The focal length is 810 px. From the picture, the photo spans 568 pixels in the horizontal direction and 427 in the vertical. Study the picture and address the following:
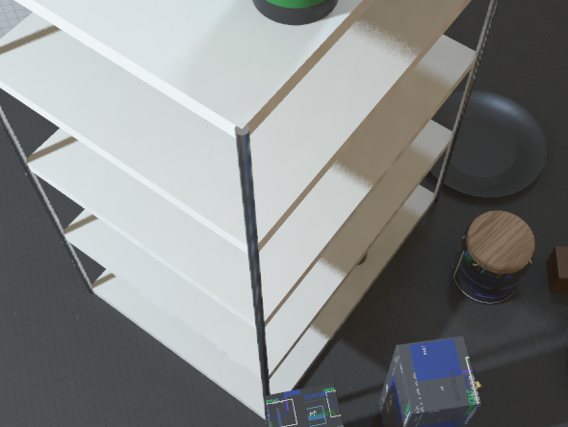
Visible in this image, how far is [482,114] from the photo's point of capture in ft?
3.96

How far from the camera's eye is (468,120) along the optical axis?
1.20 meters

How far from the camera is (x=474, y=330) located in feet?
3.43

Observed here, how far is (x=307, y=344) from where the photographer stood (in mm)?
1024

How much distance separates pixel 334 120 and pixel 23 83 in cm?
25.5

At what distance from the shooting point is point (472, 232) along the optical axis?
996mm

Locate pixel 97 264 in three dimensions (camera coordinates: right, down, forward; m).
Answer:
(-0.250, 0.068, 1.097)

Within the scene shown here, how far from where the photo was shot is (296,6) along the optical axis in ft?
1.57

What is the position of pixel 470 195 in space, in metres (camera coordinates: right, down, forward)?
(0.264, -0.026, 1.145)

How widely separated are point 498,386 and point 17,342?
60.9 cm

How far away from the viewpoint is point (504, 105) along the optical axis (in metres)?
1.21

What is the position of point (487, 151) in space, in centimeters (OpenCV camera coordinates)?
(29.7, -9.0, 117.6)

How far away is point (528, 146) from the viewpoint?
1172mm

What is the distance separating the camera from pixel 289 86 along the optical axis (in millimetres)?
480
